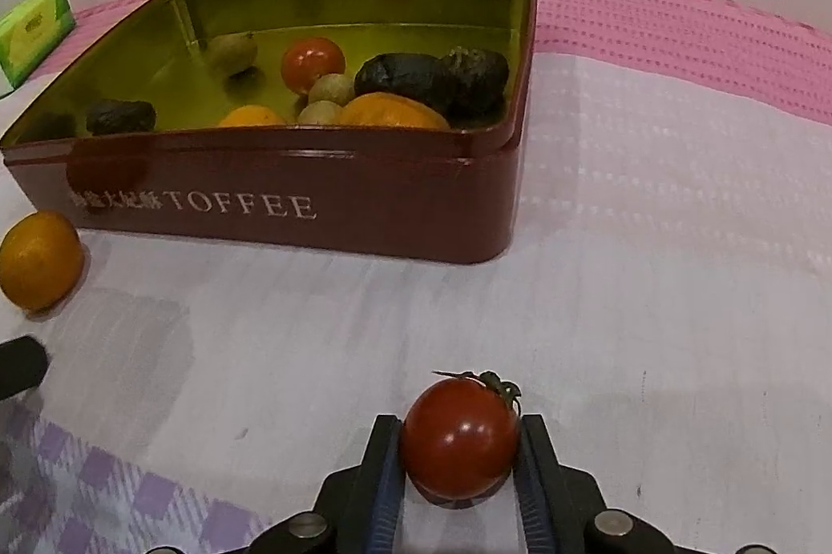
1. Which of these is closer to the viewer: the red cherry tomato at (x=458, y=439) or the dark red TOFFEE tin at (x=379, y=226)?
red cherry tomato
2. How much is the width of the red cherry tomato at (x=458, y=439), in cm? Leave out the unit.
2.6
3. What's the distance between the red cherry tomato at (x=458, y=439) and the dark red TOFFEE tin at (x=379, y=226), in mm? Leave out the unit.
74
